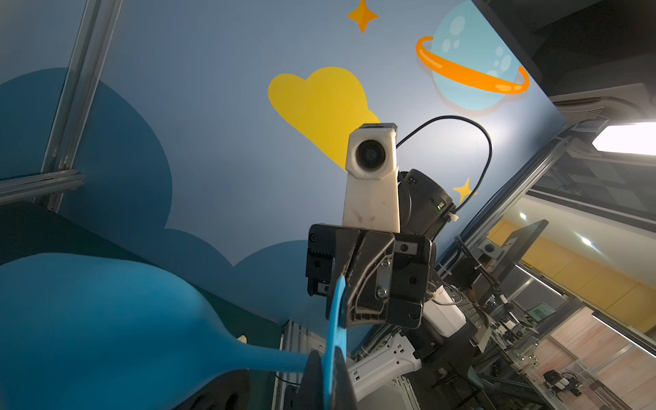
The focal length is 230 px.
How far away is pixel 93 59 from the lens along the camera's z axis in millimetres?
490

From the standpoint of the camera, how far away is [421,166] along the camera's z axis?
2.082 ft

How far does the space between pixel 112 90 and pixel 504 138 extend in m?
0.97

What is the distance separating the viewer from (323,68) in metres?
0.54

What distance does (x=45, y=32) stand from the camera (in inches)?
16.55

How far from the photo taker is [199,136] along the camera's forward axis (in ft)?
1.88

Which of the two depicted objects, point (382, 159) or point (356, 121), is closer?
point (382, 159)

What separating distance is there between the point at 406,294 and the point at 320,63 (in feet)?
1.78

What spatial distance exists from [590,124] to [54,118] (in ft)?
4.00

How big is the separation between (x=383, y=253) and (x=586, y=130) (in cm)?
73.5

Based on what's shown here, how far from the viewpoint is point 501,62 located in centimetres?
55.8

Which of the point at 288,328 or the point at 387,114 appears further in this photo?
the point at 288,328

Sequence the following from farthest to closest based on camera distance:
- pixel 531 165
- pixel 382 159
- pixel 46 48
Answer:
pixel 531 165, pixel 46 48, pixel 382 159

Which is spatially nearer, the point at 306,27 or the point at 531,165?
the point at 306,27

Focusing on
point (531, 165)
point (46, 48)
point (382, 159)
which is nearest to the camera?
point (382, 159)

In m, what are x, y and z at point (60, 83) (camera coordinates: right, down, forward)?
(-0.550, -0.286, 0.486)

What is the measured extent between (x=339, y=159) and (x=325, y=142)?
0.06m

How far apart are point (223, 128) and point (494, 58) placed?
675 millimetres

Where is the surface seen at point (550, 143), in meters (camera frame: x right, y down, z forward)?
(0.612, -0.214, 0.622)

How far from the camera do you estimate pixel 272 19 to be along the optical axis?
1.634 feet

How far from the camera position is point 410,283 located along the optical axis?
6.95 inches

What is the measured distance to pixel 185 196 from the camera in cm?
62.2

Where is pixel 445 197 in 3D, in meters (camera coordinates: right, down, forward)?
(0.127, -0.029, 0.239)
